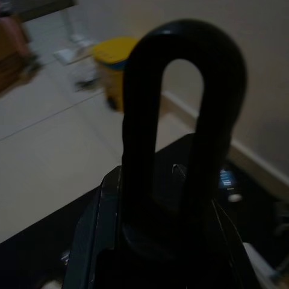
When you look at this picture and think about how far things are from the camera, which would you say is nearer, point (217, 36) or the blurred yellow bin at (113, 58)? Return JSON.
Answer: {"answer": "point (217, 36)"}
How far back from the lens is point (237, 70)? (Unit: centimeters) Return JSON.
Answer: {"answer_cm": 6.8}
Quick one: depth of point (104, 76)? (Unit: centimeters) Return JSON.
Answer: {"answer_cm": 97.1}
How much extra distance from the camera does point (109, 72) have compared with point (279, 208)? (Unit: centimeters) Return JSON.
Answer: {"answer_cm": 23.7}
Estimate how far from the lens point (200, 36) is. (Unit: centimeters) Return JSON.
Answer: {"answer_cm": 6.4}
